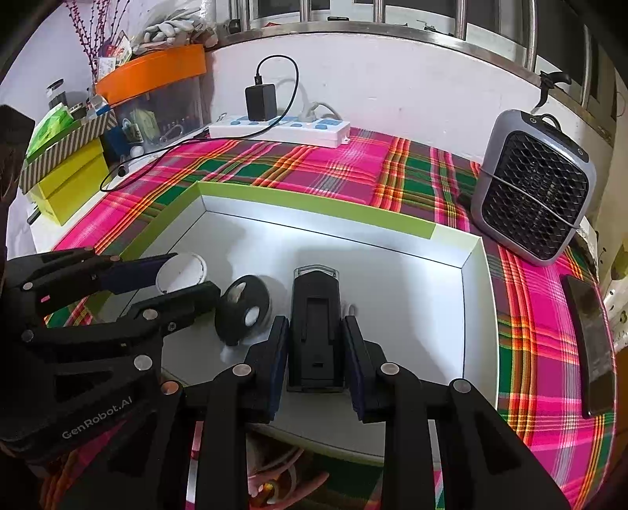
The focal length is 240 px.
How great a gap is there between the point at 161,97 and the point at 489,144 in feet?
1.788

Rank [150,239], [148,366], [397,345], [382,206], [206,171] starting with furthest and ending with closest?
[206,171] > [382,206] > [150,239] > [397,345] > [148,366]

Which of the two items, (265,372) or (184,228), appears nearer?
(265,372)

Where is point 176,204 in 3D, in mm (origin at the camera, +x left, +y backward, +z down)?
(116, -177, -50)

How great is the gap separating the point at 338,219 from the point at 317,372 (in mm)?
113

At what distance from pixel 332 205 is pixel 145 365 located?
5.88 inches

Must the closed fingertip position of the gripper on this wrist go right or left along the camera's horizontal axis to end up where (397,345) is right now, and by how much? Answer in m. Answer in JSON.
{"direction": "right", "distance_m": 0.050}

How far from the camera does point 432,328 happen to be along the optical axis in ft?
0.448

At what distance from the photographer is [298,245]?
185 mm

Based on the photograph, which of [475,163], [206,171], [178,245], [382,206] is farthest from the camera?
[475,163]

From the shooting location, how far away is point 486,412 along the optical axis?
0.050 metres

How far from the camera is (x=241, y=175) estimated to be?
27.0 cm

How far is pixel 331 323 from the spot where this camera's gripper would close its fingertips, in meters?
0.020

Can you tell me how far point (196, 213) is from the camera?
205mm

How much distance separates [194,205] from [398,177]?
23.0 centimetres

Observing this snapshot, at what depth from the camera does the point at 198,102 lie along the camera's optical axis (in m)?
0.420

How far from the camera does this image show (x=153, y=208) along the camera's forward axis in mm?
234

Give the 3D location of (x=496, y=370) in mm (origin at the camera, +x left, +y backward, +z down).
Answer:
(-89, -83, 52)

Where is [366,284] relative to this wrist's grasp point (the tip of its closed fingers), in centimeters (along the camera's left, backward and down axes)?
(-3.5, -3.1, -2.2)

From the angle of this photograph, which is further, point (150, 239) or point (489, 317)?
point (150, 239)

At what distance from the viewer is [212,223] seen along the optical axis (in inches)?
8.12

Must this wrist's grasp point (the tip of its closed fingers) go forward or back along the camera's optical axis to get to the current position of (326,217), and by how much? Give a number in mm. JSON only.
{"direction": "forward", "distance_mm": 49}

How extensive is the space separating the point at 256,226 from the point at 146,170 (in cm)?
29.4

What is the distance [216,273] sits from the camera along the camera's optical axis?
0.553ft

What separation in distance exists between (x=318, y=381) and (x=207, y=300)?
0.237 ft

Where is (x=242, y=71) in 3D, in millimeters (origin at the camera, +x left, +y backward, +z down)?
(149, -380, -412)
